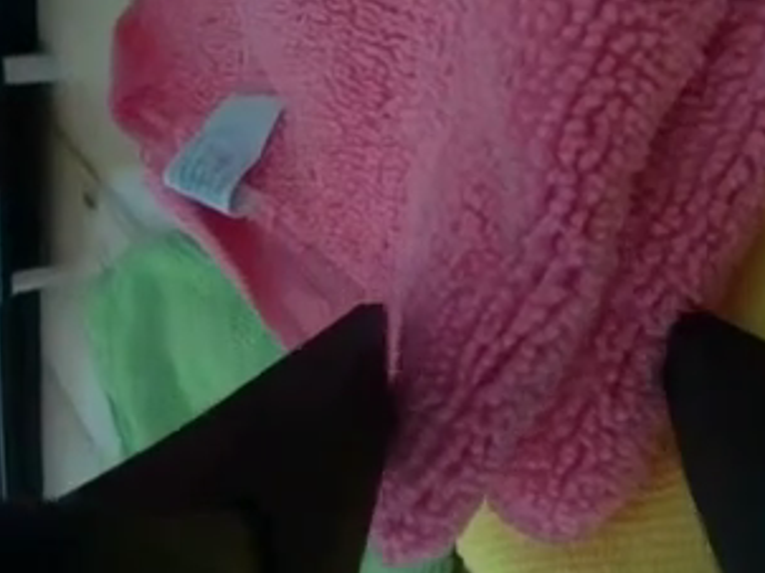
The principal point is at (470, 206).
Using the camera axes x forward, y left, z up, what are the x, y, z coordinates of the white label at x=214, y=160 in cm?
[16.4, 5.1, 0.9]
